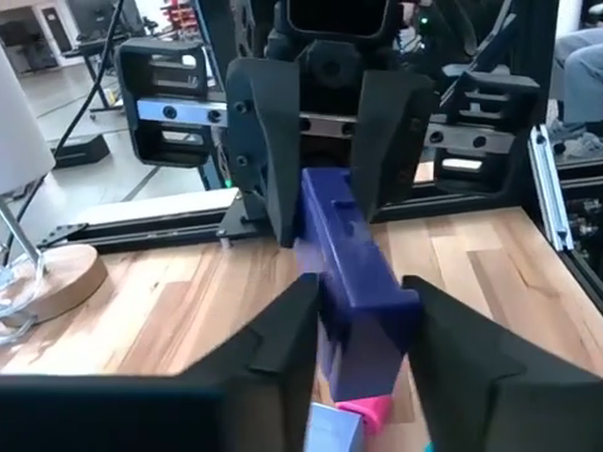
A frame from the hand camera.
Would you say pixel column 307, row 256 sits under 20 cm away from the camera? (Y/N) Y.
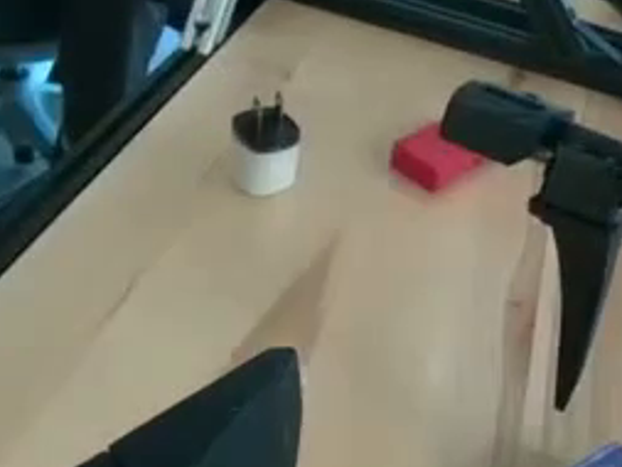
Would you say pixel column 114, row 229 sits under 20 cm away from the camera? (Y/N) N.
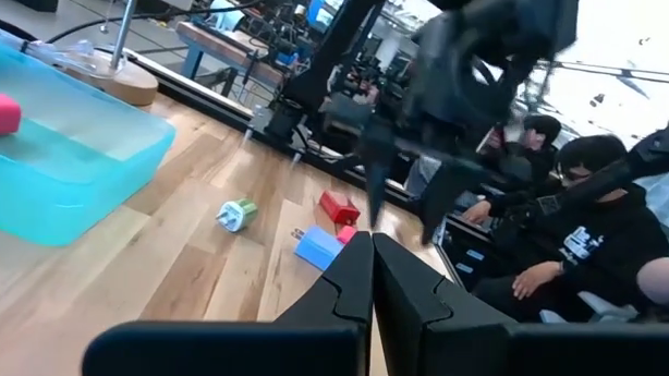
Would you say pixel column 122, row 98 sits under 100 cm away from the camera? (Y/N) Y.
